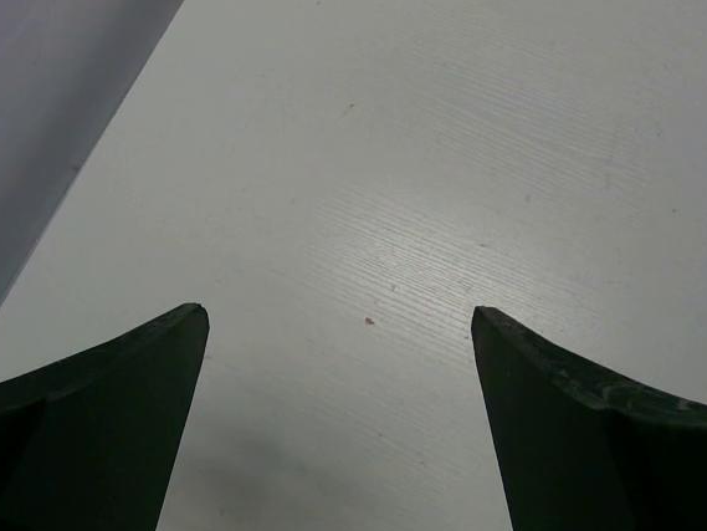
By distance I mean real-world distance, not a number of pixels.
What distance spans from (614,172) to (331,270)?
23.4 centimetres

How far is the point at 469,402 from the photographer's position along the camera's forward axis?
1.141 feet

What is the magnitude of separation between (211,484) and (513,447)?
286mm

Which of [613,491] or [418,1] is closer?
[613,491]

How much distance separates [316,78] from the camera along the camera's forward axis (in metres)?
0.392

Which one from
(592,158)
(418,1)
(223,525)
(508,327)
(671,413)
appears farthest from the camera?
(418,1)

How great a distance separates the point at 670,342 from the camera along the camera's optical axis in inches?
13.96

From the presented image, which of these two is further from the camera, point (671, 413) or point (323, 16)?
point (323, 16)

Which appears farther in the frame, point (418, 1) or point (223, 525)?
point (418, 1)

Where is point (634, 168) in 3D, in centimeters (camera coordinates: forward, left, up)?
(37.8, -22.0, 7.6)

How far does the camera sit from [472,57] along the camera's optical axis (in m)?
0.395

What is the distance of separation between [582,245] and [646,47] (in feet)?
0.594

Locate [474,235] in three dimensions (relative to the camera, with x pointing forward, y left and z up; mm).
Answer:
(369, -91, 23)

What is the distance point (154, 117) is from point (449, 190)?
0.789 feet

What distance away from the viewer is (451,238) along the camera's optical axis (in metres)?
0.369

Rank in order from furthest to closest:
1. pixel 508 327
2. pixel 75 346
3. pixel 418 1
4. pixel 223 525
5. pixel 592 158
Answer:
pixel 418 1
pixel 592 158
pixel 75 346
pixel 223 525
pixel 508 327

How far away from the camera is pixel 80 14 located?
36.3cm

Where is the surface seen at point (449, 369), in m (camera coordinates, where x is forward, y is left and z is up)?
(0.352, -0.069, -0.075)

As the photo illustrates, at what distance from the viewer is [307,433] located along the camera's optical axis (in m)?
0.345

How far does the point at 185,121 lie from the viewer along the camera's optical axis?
38.7 cm

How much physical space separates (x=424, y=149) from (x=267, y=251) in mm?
145

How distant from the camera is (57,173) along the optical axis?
0.392m

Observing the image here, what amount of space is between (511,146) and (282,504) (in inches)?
12.38
